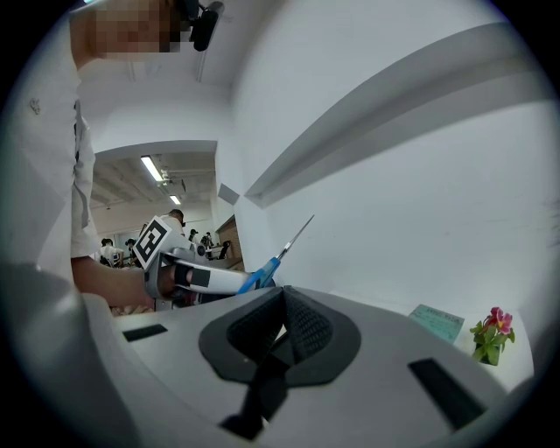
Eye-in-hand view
Prompt: Measure the straight-line distance from the spot at <166, 162> to the spot at <213, 170>. Answer in centimetres.
Response: About 117.3 centimetres.

Prompt: Need to know if the spot at <402, 275> is further from the camera than the spot at <242, 208>. Yes or no?
Response: No.

Prompt: Can you tell how far the spot at <166, 162> is from the camera, in centimetres?
Response: About 234.6 centimetres.

Prompt: Report the depth value at the spot at <307, 167>. Answer in centimetres.
Response: About 65.1 centimetres.

Prompt: What's the z-distance of the spot at <226, 219> from the camera, in centimetres?
Response: About 242.9 centimetres.

Prompt: What's the distance from my viewpoint to the spot at <295, 269>, in centimetres?
Response: About 90.4 centimetres.

Prompt: I'd like to know the distance between the spot at <242, 208> and the spot at <402, 275>. Answer in centimetres.
Response: About 112.6 centimetres.

Prompt: Please report the distance between the lens and the spot at <213, 170>. Answer in centimetres.
Response: About 290.9 centimetres.

